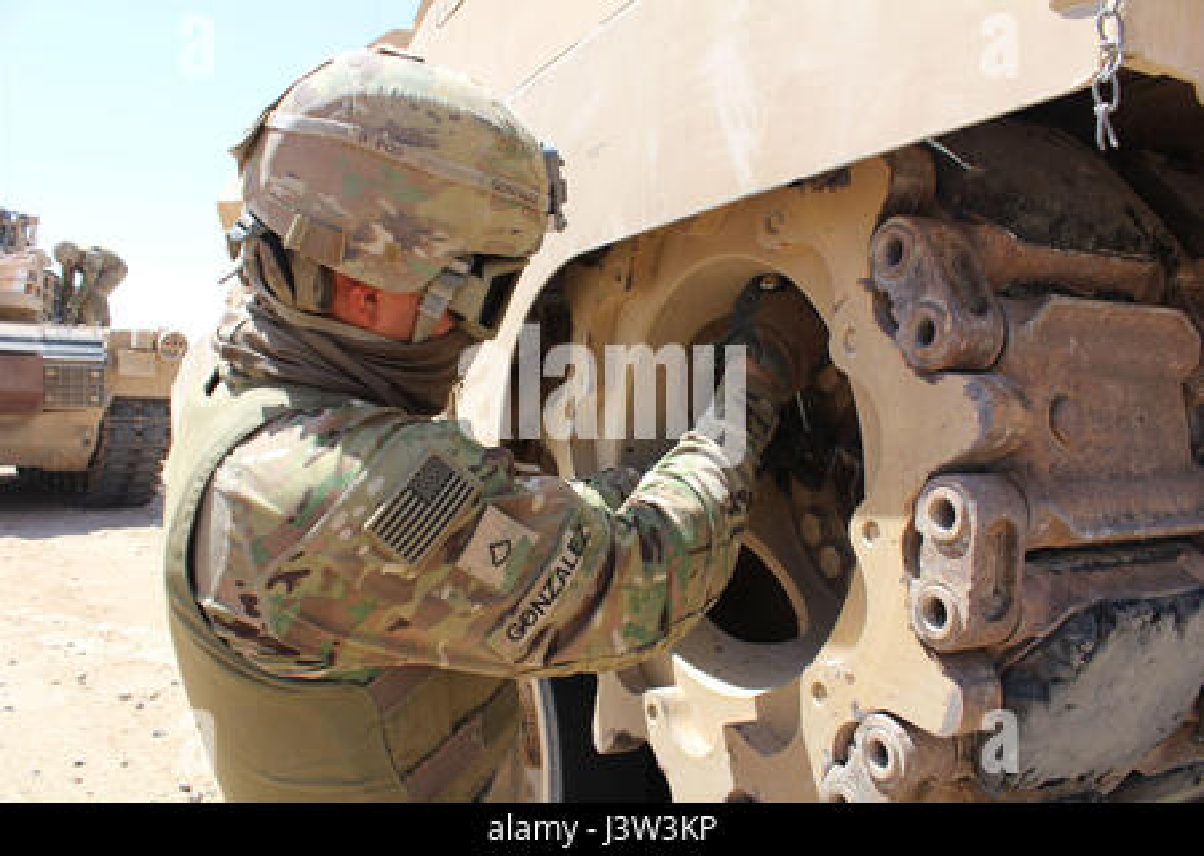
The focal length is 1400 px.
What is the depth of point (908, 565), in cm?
119.2
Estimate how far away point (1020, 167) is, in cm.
123.1
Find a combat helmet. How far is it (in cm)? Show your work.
Location: (397, 188)
Edge pixels: (239, 145), (557, 226)
Apparent size = sqrt((557 - 239)^2 + (226 - 145)^2) = 328 px
True size ≈ 29.2 cm
Depth = focal length * true size / apparent size = 1400 * 29.2 / 328 = 124.6 cm
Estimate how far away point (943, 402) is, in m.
1.145
